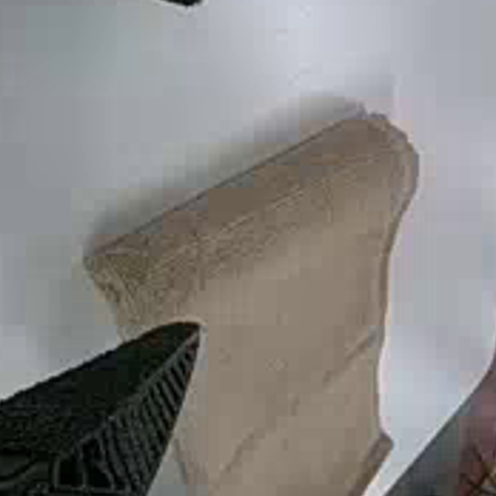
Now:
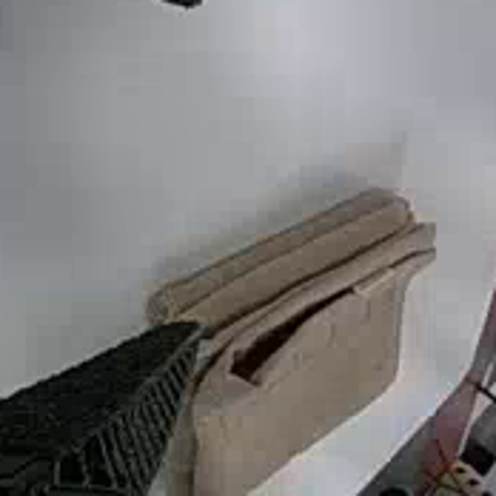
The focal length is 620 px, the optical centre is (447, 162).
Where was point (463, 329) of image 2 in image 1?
[481, 321]
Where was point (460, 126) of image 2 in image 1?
[452, 96]
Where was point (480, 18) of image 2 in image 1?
out of view
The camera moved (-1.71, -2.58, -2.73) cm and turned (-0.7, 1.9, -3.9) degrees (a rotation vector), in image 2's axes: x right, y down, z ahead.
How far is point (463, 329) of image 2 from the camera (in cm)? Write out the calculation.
In image 1: (481, 321)
Lens distortion: small
Corrected for the turn = (481, 321) rotated by (0.7, -1.9, 3.9) degrees = (450, 314)
Disparity in y = 314 − 329 = -15 px
Pixels from centre = 314 − 162 = 152 px
Depth = (focal length × move down − pixels from centre × move ahead) ÷ disparity = (620 × (-2.58) − 152 × (-2.73)) ÷ (-15) = (-1599.6 − (-414.96)) ÷ (-15) = -1184.64 ÷ (-15) = 79.0 cm
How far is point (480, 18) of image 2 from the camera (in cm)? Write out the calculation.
In image 1: out of view, so can't triangulate
Depth by eye ≈ 39.9 cm
